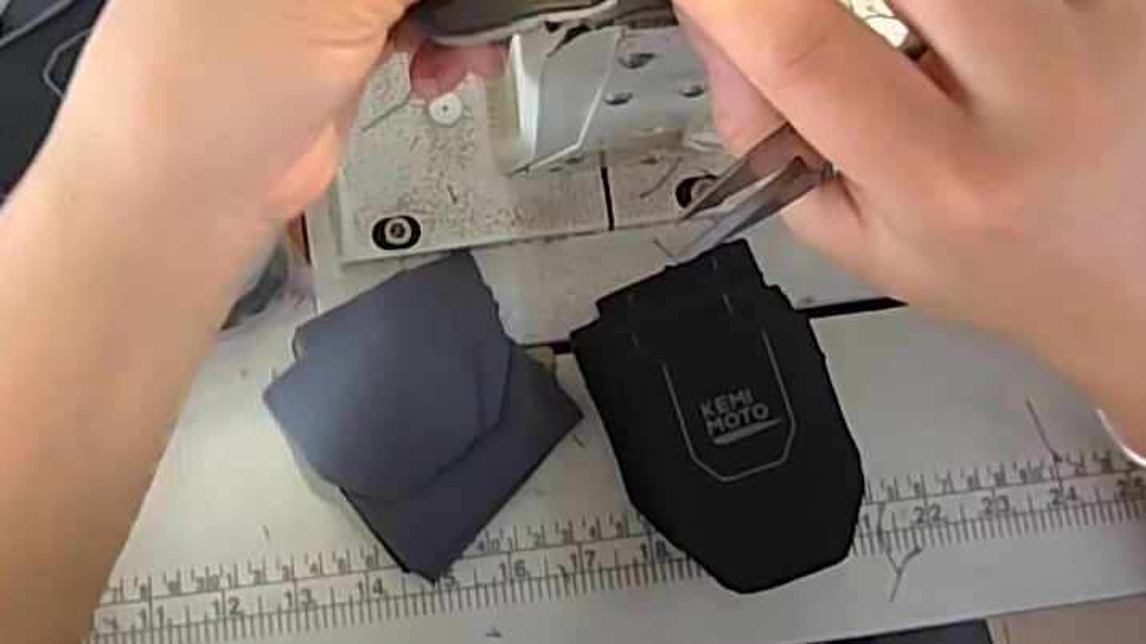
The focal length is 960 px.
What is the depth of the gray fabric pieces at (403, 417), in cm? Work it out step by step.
Opposite edges: (305, 321), (466, 549)
Real size ≈ 10.0 cm
Size in pixels = √((466 - 305)² + (549 - 321)²) = 279 px
Distance from the camera = focal length · real size / size in pixels = 960 · 10.0 / 279 = 34.4 cm
